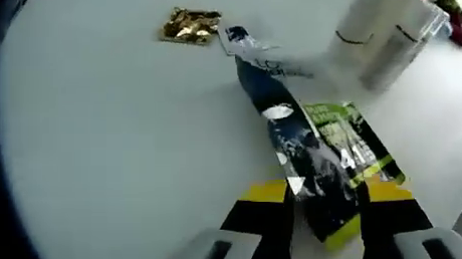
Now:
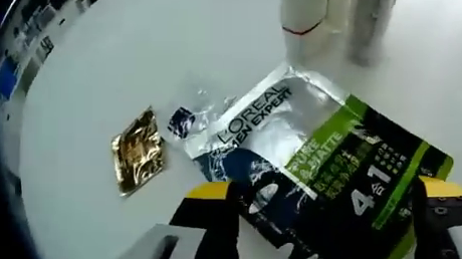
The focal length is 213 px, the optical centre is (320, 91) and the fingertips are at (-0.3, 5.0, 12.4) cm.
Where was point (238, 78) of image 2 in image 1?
[287, 42]
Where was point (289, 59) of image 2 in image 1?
[325, 56]
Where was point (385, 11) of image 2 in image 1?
[401, 57]
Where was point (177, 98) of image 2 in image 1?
[242, 20]
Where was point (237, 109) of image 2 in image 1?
[277, 57]
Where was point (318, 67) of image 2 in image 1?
[340, 72]
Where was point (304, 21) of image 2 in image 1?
[351, 35]
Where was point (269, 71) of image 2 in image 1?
[309, 53]
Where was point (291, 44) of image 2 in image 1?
[333, 45]
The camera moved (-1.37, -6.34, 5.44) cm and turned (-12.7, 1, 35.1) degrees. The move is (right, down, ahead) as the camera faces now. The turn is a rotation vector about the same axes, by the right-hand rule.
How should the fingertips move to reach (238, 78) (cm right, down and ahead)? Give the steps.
In image 1: (287, 42)
Lens distortion: small
Corrected for the turn = (287, 42) rotated by (12.7, -1, -35.1) degrees = (243, 24)
Parallax in y = 24 − 78 = -54 px
Pixels from centre = 24 − 91 = -67 px
Depth = (focal length × move down − pixels from centre × move ahead) / parallax = (213 × (-6.34) − (-67) × 5.44) / (-54) = (-1350.42 − (-364.48)) / (-54) = -985.94 / (-54) = 18.3 cm
Right of the camera ≈ -7.4 cm
Down from the camera ≈ -1.1 cm
Offset = (right, down, depth) − fingertips = (-7.4, -1.1, 18.3) − (-0.3, 5.0, 12.4) = (-7.1, -6.1, 5.9) cm
If I closed now, would that point be between the fingertips? no
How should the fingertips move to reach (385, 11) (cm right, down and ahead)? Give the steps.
In image 1: (401, 57)
Lens distortion: small
Corrected for the turn = (401, 57) rotated by (12.7, -1, -35.1) degrees = (352, -35)
Parallax in y = -35 − 11 = -46 px
Pixels from centre = -35 − 91 = -126 px
Depth = (focal length × move down − pixels from centre × move ahead) / parallax = (213 × (-6.34) − (-126) × 5.44) / (-46) = (-1350.42 − (-685.44)) / (-46) = -664.98 / (-46) = 14.5 cm
Right of the camera ≈ 4.8 cm
Down from the camera ≈ -5.9 cm
Offset = (right, down, depth) − fingertips = (4.8, -5.9, 14.5) − (-0.3, 5.0, 12.4) = (5.1, -10.9, 2.1) cm
If I closed now, would that point be between the fingertips? no
